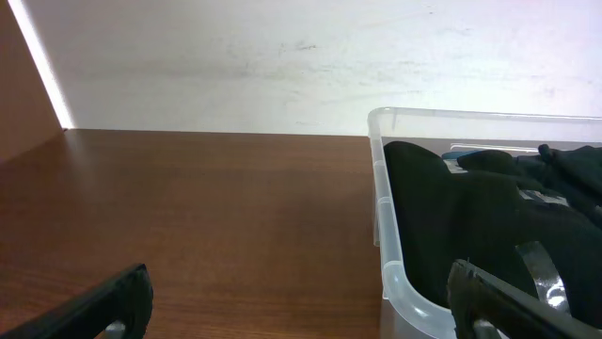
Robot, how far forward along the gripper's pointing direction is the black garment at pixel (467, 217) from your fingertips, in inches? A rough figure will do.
Estimated 3 in.
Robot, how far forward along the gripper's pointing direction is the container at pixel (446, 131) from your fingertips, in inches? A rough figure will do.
Estimated 11 in.
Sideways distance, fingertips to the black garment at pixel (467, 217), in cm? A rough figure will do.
10 cm to the right, approximately.
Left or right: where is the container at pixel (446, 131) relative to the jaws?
It's right for the container at pixel (446, 131).
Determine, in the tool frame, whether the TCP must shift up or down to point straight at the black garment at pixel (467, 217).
Move down.
